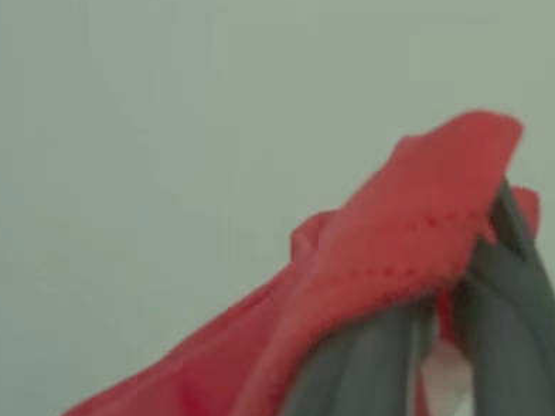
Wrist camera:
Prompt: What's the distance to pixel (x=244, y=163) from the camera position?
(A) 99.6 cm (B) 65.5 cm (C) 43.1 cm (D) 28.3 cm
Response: C

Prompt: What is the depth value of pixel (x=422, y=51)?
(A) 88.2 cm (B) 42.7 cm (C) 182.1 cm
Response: B

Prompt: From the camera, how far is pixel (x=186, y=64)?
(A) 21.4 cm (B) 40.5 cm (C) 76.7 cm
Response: B

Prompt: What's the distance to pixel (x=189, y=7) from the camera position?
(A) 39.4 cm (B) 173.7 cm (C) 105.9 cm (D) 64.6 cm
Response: A

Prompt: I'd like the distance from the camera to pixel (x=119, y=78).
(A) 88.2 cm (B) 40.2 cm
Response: B

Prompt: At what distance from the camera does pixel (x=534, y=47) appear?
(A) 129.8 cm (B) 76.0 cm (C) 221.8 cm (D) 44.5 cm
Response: D

